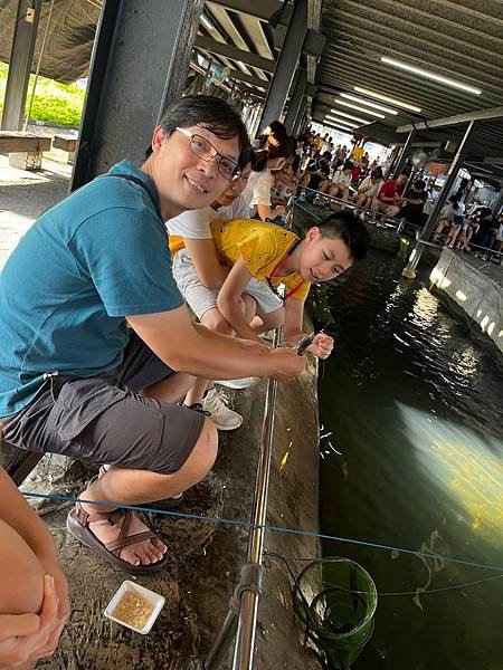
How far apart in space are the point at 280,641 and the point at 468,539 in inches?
105

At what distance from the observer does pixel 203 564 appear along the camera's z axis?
2.12m

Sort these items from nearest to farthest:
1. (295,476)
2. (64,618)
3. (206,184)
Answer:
(64,618) → (206,184) → (295,476)

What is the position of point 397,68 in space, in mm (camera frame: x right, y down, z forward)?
(3183, -5817, 10773)

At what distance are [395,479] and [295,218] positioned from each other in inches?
343

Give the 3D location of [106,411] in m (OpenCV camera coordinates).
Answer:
(-0.49, 0.26, 1.67)

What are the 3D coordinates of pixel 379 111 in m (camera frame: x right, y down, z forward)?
(5.07, -8.88, 19.56)

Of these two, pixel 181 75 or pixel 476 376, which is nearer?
pixel 181 75

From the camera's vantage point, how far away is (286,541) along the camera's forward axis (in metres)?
2.84

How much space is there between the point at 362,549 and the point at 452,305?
9.58 meters

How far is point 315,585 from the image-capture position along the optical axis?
277 centimetres

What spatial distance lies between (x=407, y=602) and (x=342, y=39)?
1043 centimetres

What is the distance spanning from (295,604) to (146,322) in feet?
5.72

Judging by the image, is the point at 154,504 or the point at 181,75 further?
the point at 181,75

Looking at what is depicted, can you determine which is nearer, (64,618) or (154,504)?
(64,618)

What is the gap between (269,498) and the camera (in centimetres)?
293

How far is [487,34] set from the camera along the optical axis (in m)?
7.04

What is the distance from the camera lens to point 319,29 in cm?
927

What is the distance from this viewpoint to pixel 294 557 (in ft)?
9.23

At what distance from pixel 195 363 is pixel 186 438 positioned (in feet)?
0.91

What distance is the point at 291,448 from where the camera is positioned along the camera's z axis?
3.68 meters

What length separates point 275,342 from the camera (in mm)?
3027

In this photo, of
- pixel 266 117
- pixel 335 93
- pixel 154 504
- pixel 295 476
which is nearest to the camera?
pixel 154 504
